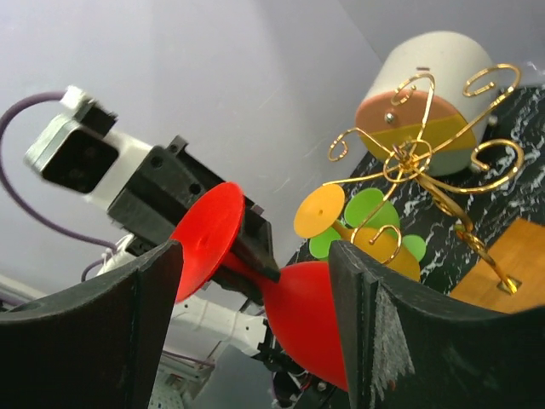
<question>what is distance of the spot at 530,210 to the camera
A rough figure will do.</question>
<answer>56 centimeters</answer>
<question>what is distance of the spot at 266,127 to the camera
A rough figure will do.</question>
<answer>87 centimeters</answer>
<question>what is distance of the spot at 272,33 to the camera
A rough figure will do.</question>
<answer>82 centimeters</answer>
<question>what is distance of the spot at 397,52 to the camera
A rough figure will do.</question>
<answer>68 centimeters</answer>
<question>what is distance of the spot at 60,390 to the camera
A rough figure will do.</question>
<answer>6 centimeters</answer>
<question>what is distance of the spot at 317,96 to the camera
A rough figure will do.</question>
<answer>91 centimeters</answer>
